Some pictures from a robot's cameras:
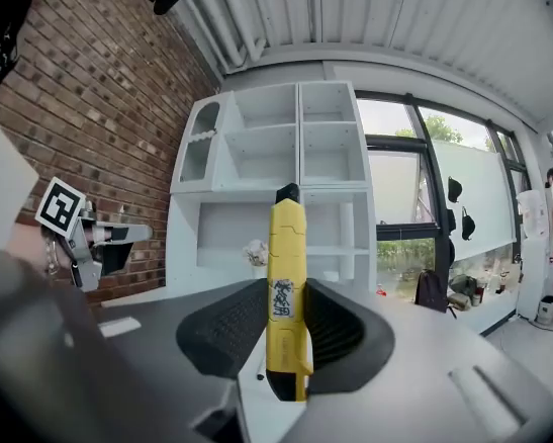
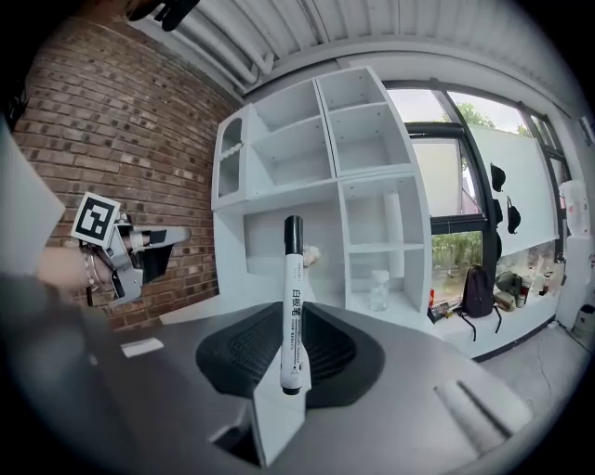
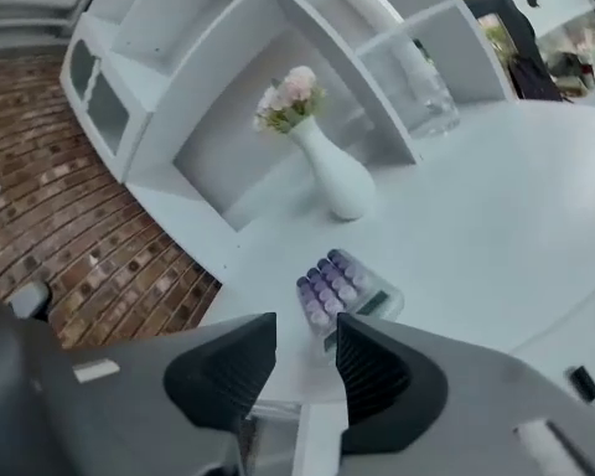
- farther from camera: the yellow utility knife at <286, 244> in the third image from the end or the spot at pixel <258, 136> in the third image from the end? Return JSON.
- {"result": "spot at pixel <258, 136> in the third image from the end"}
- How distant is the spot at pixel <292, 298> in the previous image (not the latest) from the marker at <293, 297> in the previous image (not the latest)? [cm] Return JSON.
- {"result_cm": 0.1}
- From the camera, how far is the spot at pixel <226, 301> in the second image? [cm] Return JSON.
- {"result_cm": 64.7}
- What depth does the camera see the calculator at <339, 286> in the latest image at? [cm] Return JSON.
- {"result_cm": 19.9}
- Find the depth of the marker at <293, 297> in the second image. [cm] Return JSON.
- {"result_cm": 10.5}
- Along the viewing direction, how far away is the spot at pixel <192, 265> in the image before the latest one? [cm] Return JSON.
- {"result_cm": 71.9}
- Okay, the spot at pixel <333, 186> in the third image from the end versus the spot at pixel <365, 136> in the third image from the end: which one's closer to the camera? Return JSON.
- {"result": "spot at pixel <333, 186> in the third image from the end"}
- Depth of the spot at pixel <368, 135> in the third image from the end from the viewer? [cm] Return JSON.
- {"result_cm": 111.6}
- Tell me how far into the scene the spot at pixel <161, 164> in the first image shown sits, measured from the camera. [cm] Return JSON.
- {"result_cm": 77.9}
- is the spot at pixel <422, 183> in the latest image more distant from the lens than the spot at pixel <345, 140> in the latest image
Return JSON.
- {"result": false}
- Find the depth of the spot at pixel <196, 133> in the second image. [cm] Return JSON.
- {"result_cm": 72.0}
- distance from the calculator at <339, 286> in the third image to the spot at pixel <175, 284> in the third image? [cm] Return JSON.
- {"result_cm": 68.3}
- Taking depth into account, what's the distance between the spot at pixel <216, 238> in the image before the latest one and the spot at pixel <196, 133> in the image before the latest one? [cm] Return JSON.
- {"result_cm": 76.7}
